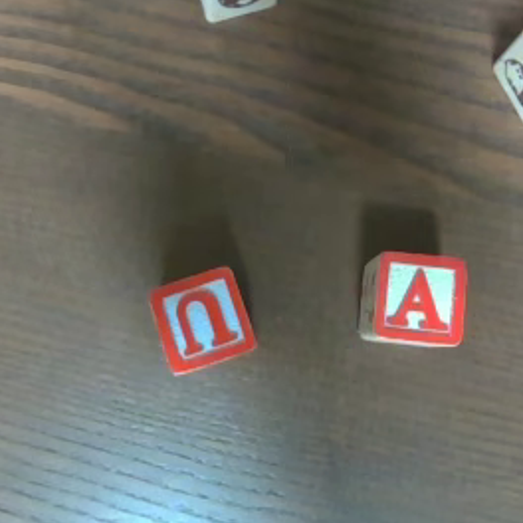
<question>Can I get the width of the block at x=197, y=304?</question>
<answer>Best guess: 2.9 cm.</answer>
